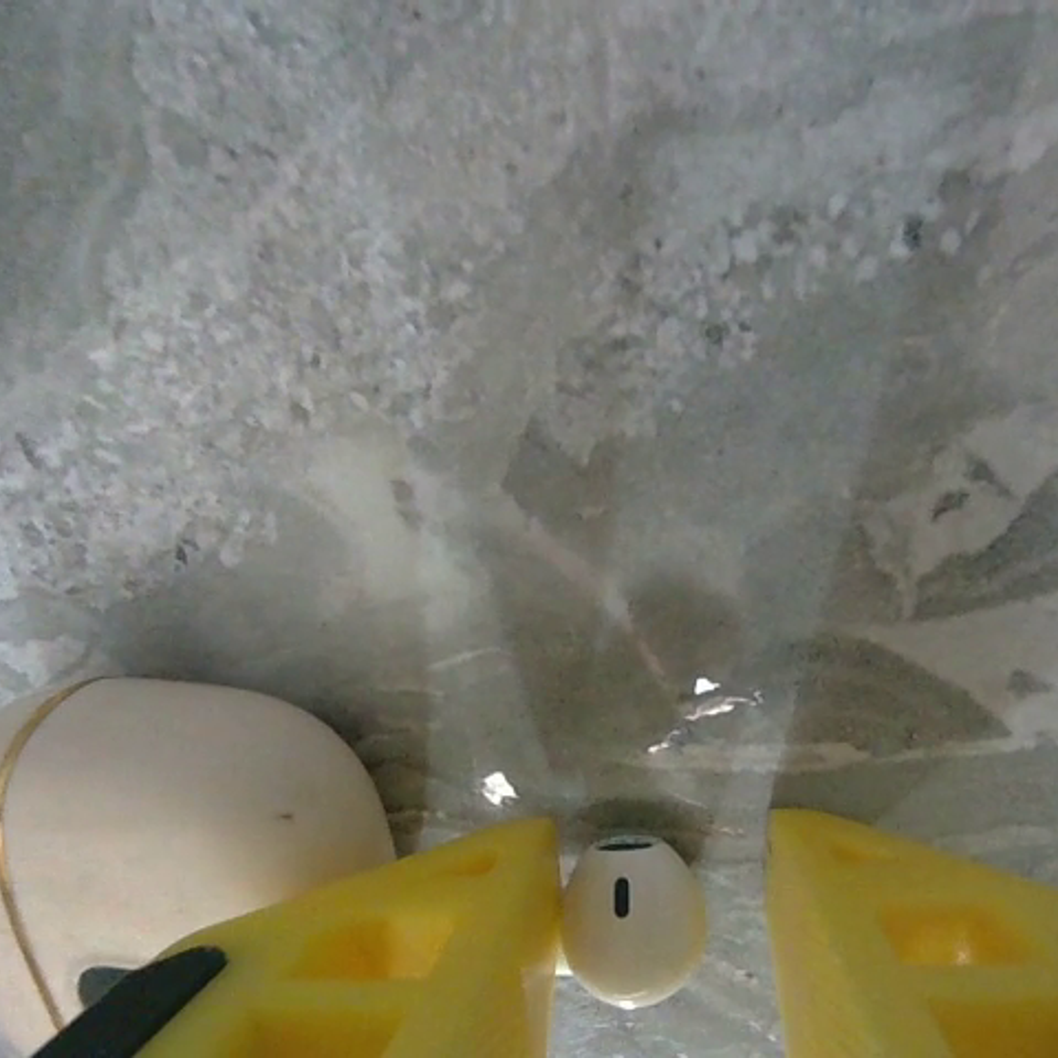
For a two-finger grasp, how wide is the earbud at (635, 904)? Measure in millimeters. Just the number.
15
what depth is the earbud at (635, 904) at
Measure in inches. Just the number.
3.5
